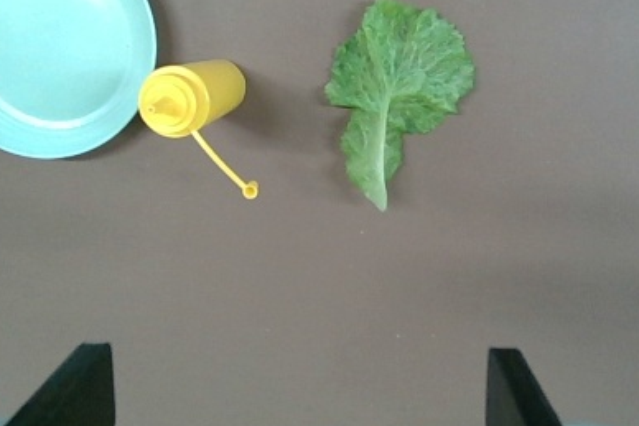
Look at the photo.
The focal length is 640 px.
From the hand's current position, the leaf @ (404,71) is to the right.
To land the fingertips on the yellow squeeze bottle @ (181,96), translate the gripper 9.2cm left, 5.4cm up and 24.8cm forward.
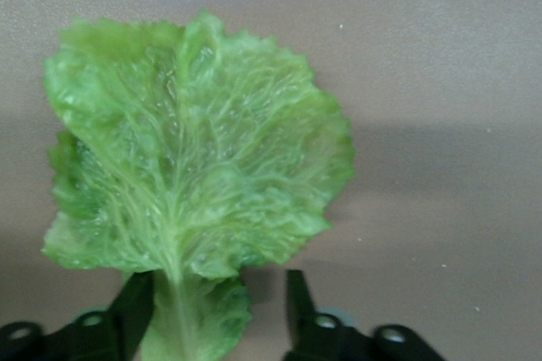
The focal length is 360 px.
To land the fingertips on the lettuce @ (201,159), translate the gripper 0.4cm left, 6.4cm up and 3.8cm back.
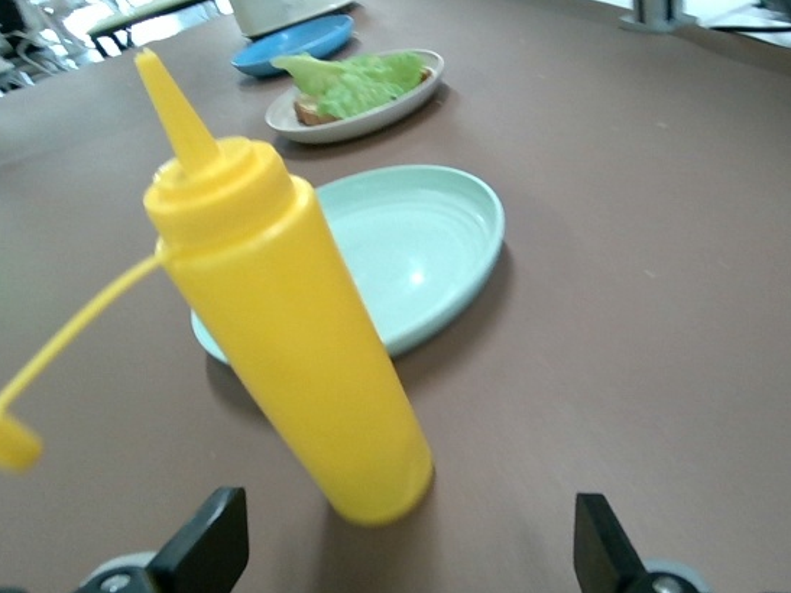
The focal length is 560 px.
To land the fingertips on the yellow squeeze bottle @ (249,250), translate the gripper 4.1cm left, 7.4cm up and 1.4cm back.
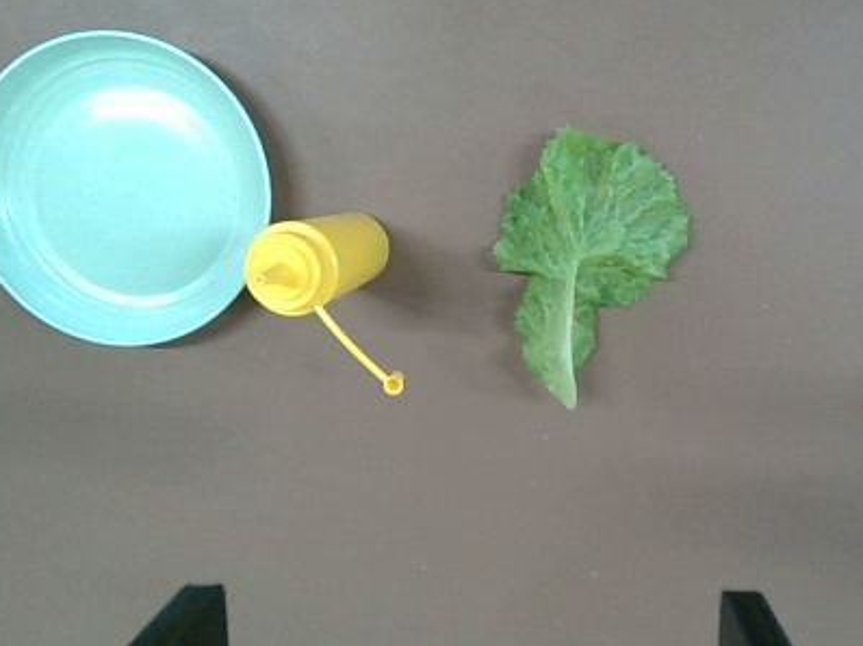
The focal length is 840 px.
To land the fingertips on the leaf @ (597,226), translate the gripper 5.3cm right, 6.6cm up and 37.6cm forward.
